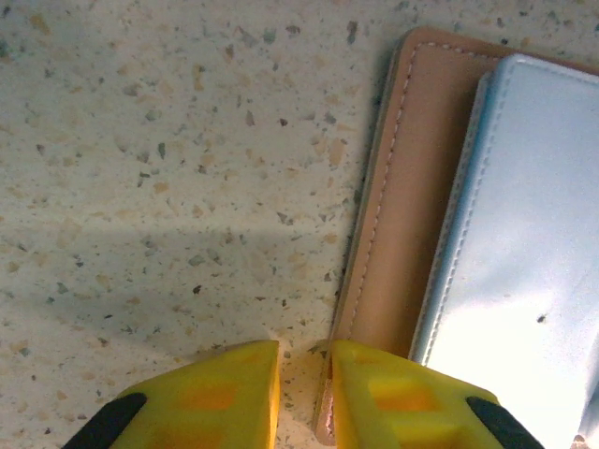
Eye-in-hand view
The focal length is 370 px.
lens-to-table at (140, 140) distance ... 0.074m
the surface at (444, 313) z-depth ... 0.081m
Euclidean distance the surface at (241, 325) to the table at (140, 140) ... 0.047m
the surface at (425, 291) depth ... 0.087m
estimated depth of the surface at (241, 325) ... 0.088m
